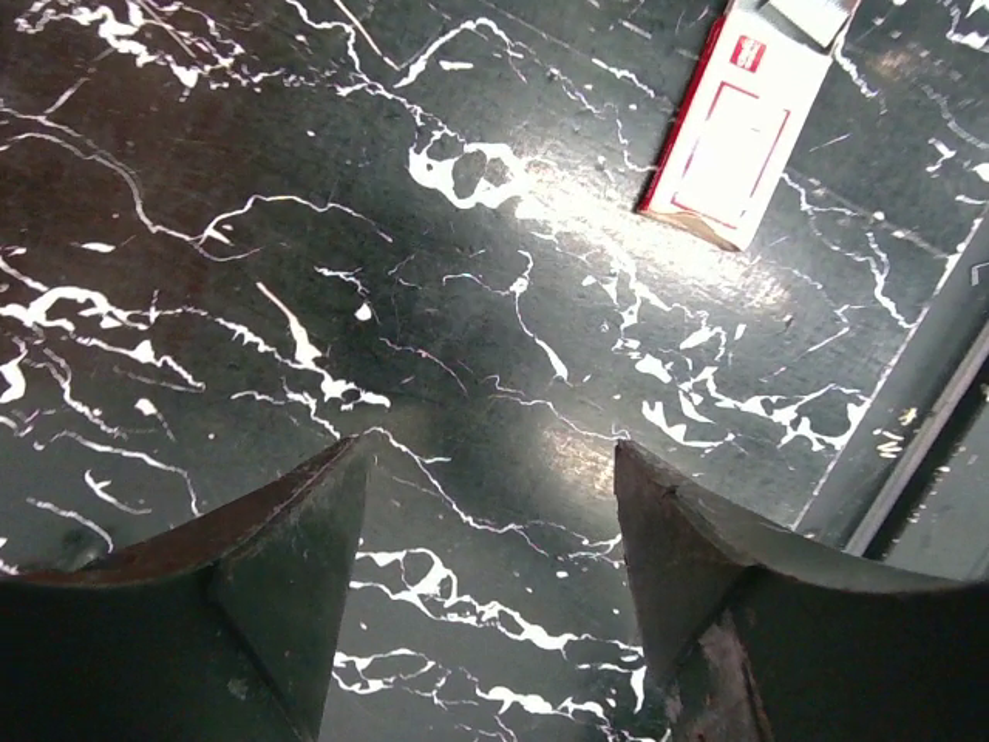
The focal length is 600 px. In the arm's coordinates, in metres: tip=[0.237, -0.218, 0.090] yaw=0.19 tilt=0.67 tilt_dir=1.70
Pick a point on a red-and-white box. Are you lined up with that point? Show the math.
Red-and-white box: pixel (764, 65)
Going straight down, the gripper lands at: (482, 385)
Offset right in the image ≈ 0.093 m
Offset up in the image ≈ 0.111 m
Image right, in the arm's axes = (cos(yaw), sin(yaw)) = (cos(0.19), sin(0.19)) = (0.982, 0.189)
Image up, in the arm's axes = (-sin(yaw), cos(yaw)) = (-0.189, 0.982)
Move = offset right * image right + offset up * image up = 0.093 * (0.982, 0.189) + 0.111 * (-0.189, 0.982) = (0.070, 0.127) m
New position = tip + move = (0.237, -0.218) + (0.070, 0.127) = (0.307, -0.091) m
Length of the move = sqrt(0.070^2 + 0.127^2) = 0.145 m
Lined up (within 0.02 m)? 0.145 >= 0.02, so no
